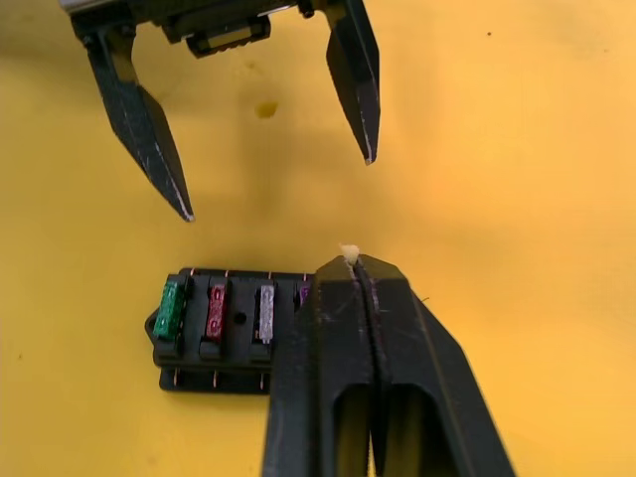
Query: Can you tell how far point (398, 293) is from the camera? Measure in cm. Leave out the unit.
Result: 7.4
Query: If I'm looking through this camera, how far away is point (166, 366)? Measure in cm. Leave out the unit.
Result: 14.5
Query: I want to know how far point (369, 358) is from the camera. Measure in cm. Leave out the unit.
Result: 6.1
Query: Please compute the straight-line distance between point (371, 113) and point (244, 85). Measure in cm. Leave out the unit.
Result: 10.1
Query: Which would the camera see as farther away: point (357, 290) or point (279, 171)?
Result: point (279, 171)
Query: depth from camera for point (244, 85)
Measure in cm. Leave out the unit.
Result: 22.3
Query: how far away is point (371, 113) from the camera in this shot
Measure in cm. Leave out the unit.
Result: 15.5
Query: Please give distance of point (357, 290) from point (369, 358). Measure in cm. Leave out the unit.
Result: 1.7
